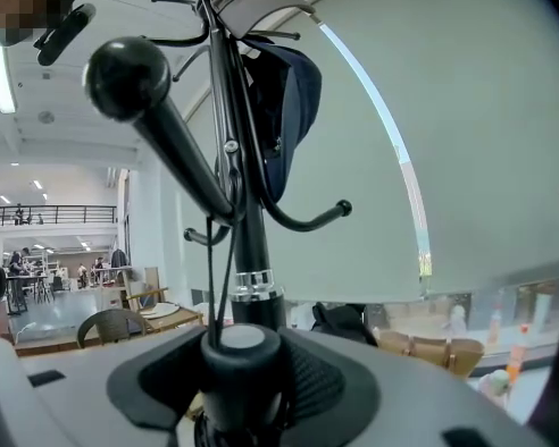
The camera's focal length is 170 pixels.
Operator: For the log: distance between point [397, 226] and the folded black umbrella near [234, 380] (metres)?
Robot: roughly 0.72 m
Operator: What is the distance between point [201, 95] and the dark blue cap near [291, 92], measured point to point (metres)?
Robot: About 1.85 m, straight-line.
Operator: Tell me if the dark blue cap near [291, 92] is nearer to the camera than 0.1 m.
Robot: No.
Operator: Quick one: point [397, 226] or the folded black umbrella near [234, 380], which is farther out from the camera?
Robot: Point [397, 226] is the farther one.
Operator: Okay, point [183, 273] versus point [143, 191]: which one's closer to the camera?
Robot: Point [183, 273], by the look of it.
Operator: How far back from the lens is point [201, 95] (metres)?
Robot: I'd say 1.40 m.
